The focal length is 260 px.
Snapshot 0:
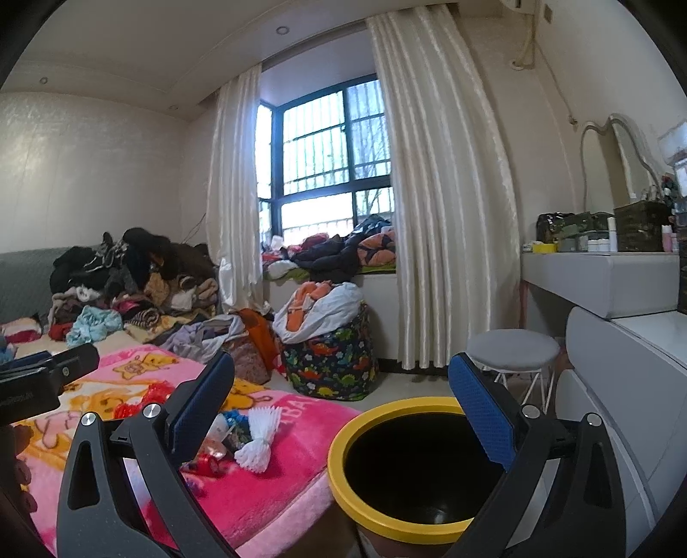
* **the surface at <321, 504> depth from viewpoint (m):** 0.2
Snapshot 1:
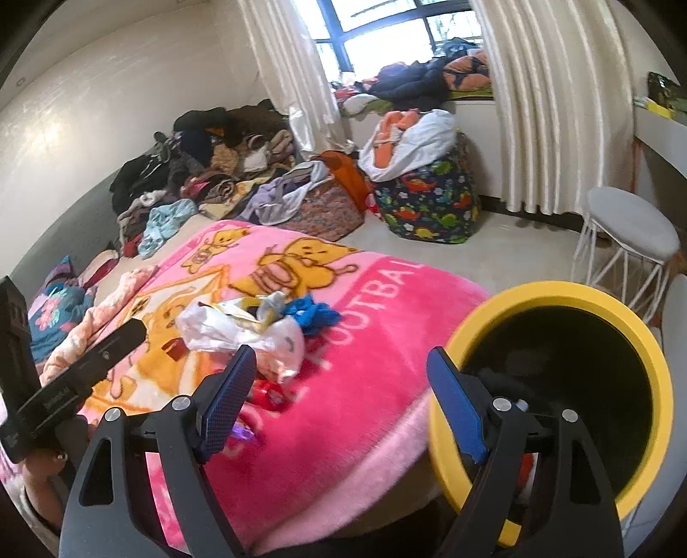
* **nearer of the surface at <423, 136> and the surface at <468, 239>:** surface at <423, 136>
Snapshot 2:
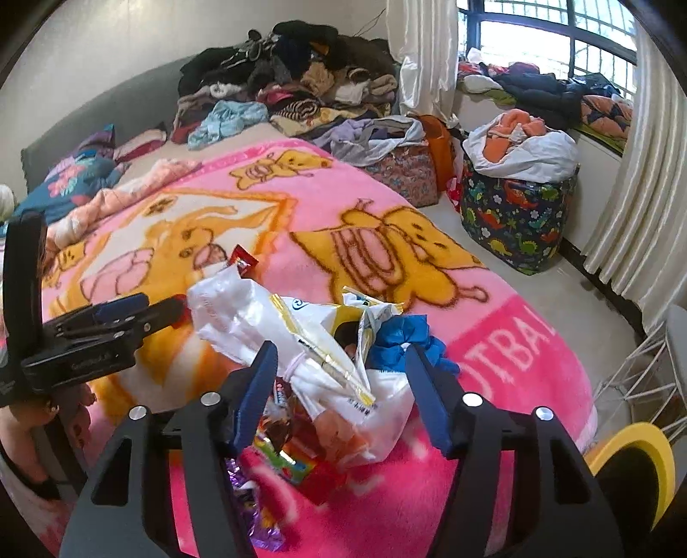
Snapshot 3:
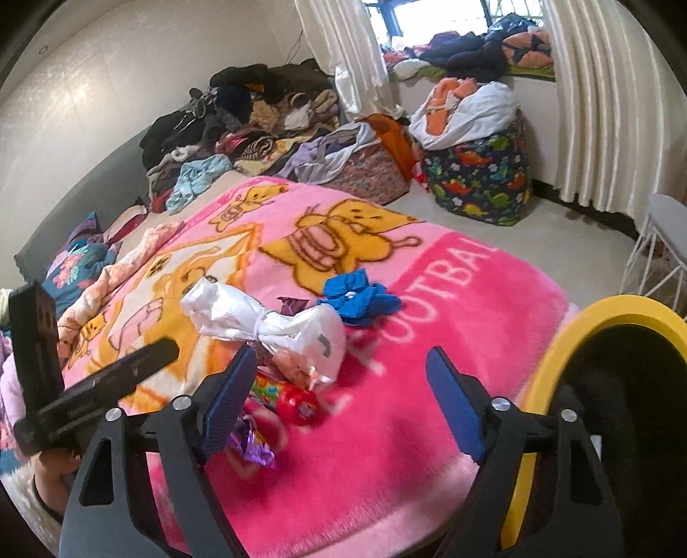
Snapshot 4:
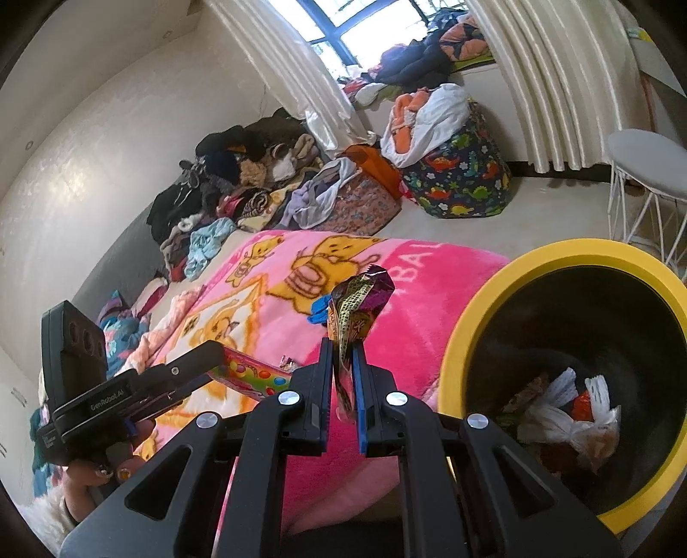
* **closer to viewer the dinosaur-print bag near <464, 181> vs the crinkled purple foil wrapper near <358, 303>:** crinkled purple foil wrapper
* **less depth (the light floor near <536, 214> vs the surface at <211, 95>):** light floor near <536, 214>
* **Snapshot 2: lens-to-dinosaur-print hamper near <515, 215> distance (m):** 0.8
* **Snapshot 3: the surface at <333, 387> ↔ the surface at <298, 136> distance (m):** 1.6
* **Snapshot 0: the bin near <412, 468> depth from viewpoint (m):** 0.4
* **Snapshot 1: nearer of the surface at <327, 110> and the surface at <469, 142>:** surface at <469, 142>
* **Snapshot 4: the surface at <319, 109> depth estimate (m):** 1.5
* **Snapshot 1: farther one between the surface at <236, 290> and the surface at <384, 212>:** surface at <384, 212>
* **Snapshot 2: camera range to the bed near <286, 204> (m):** 0.4
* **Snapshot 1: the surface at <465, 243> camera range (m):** 1.2
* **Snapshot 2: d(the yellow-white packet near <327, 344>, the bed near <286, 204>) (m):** 0.3
